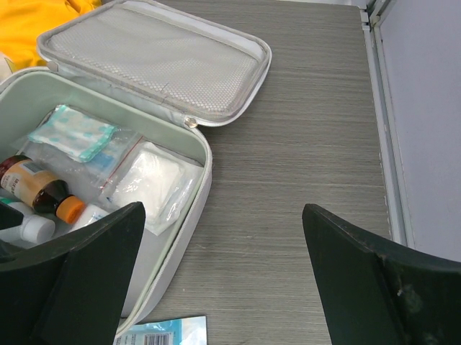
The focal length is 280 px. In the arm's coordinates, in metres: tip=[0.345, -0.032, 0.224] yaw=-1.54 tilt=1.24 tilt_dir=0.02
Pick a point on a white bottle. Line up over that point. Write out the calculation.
White bottle: at (36, 230)
Spot straight below the gripper: (216, 252)
Offset right in the image ≈ -0.197 m
Offset up in the image ≈ 0.017 m
Image right, in the arm's axes = (cos(yaw), sin(yaw)) = (cos(-1.54), sin(-1.54)) = (0.031, -1.000)
Image up, in the arm's axes = (-sin(yaw), cos(yaw)) = (1.000, 0.031)
Move = offset right × image right + offset up × image up = -0.197 × (0.031, -1.000) + 0.017 × (1.000, 0.031) = (0.011, 0.198) m
New position = tip + move = (0.345, -0.032) + (0.011, 0.198) = (0.356, 0.166) m
Length of the move = √(0.011² + 0.198²) = 0.198 m
Lined up already (within 0.02 m)? 0.198 ≥ 0.02, so no
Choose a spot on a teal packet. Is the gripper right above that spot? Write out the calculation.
Teal packet: at (188, 330)
Spot straight below the gripper: (216, 252)
Offset right in the image ≈ -0.030 m
Offset up in the image ≈ -0.085 m
Image right, in the arm's axes = (cos(yaw), sin(yaw)) = (cos(-1.54), sin(-1.54)) = (0.031, -1.000)
Image up, in the arm's axes = (-sin(yaw), cos(yaw)) = (1.000, 0.031)
Move = offset right × image right + offset up × image up = -0.030 × (0.031, -1.000) + (-0.085) × (1.000, 0.031) = (-0.086, 0.027) m
New position = tip + move = (0.345, -0.032) + (-0.086, 0.027) = (0.259, -0.005) m
Length of the move = √((-0.086)² + 0.027²) = 0.090 m
Lined up (within 0.02 m)? 0.090 ≥ 0.02, so no
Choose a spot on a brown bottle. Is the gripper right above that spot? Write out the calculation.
Brown bottle: at (24, 179)
Spot straight below the gripper: (216, 252)
Offset right in the image ≈ -0.216 m
Offset up in the image ≈ 0.072 m
Image right, in the arm's axes = (cos(yaw), sin(yaw)) = (cos(-1.54), sin(-1.54)) = (0.031, -1.000)
Image up, in the arm's axes = (-sin(yaw), cos(yaw)) = (1.000, 0.031)
Move = offset right × image right + offset up × image up = -0.216 × (0.031, -1.000) + 0.072 × (1.000, 0.031) = (0.065, 0.218) m
New position = tip + move = (0.345, -0.032) + (0.065, 0.218) = (0.410, 0.186) m
Length of the move = √(0.065² + 0.218²) = 0.227 m
Lined up (within 0.02 m)? 0.227 ≥ 0.02, so no
